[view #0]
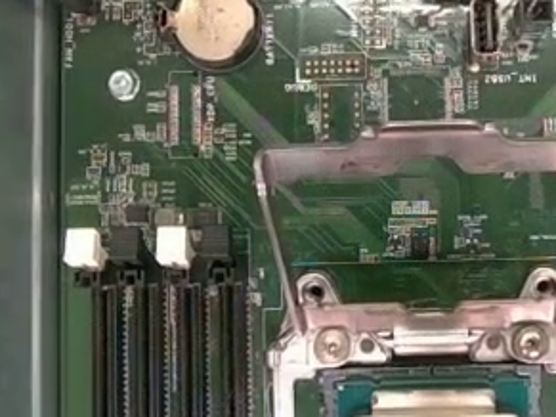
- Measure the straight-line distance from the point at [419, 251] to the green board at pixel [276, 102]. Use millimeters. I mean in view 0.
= 51
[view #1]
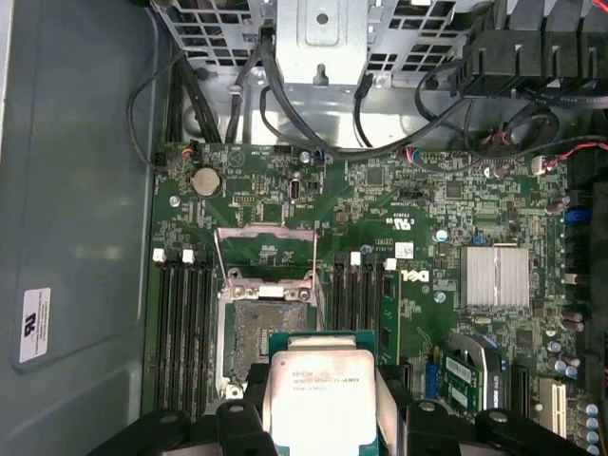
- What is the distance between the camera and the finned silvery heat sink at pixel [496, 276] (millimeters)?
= 260
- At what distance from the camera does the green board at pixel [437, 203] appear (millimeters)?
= 275
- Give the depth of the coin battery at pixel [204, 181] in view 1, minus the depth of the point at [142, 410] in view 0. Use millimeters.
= 82
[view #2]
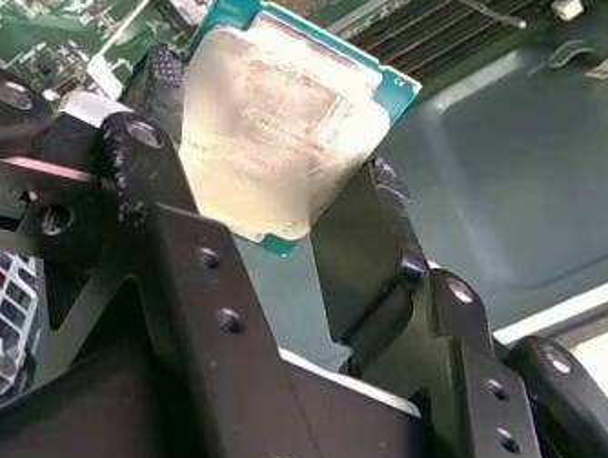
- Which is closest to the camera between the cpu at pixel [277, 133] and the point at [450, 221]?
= cpu at pixel [277, 133]
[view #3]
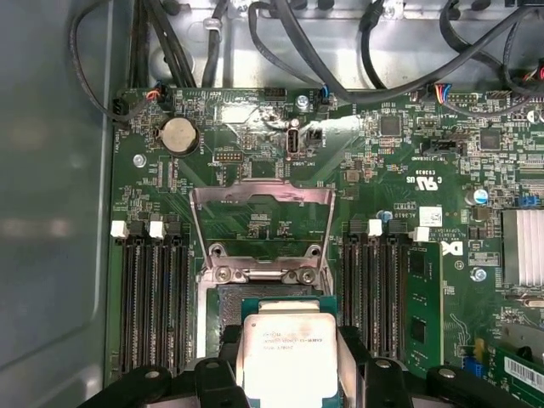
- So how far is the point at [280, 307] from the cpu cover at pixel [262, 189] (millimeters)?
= 68
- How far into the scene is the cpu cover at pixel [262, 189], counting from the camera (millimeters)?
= 194
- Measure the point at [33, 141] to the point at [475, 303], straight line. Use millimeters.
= 232
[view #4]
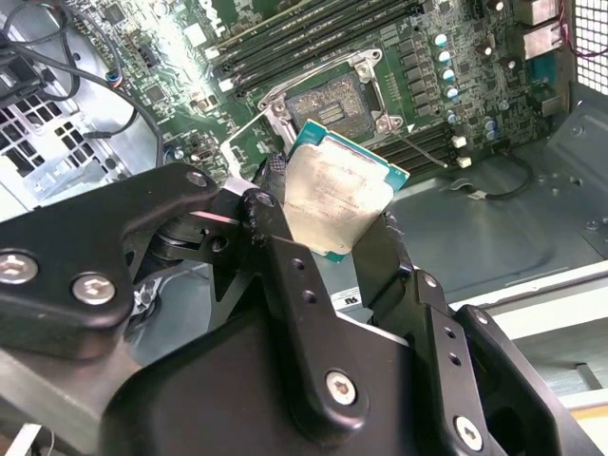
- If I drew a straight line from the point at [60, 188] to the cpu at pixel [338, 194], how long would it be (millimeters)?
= 240
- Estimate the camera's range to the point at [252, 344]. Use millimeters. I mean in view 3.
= 150
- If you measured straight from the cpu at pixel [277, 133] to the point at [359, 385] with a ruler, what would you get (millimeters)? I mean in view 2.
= 64
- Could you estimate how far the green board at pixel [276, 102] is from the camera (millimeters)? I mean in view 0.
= 189
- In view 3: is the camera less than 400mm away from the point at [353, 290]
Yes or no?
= yes
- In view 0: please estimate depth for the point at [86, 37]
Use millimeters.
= 198
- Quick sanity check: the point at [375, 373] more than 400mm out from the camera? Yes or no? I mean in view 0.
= no
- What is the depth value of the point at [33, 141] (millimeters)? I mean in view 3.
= 134
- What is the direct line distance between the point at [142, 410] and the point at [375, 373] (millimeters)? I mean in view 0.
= 57
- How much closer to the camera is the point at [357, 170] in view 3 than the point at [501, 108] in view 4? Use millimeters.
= 103
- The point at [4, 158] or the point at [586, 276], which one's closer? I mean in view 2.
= point at [4, 158]
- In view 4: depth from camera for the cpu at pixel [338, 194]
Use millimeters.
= 142
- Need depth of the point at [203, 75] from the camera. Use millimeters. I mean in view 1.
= 296
